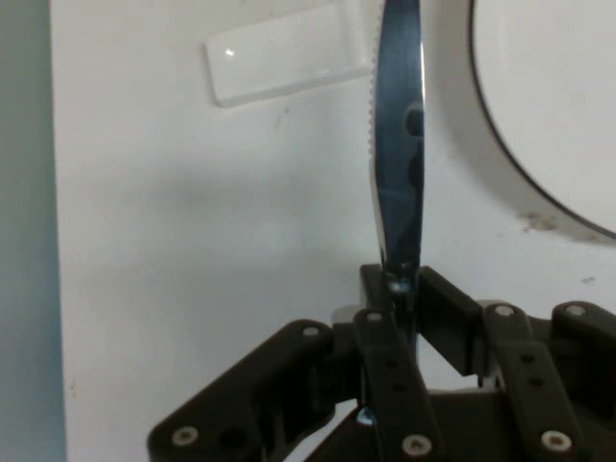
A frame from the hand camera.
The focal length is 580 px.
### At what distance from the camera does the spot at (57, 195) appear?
31.3 cm

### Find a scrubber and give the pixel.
No scrubber in view, so I can't say.

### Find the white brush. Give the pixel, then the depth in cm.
I can't answer that: there isn't a white brush in the photo.

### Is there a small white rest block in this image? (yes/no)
Yes

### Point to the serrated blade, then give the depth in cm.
(397, 173), 17.2 cm

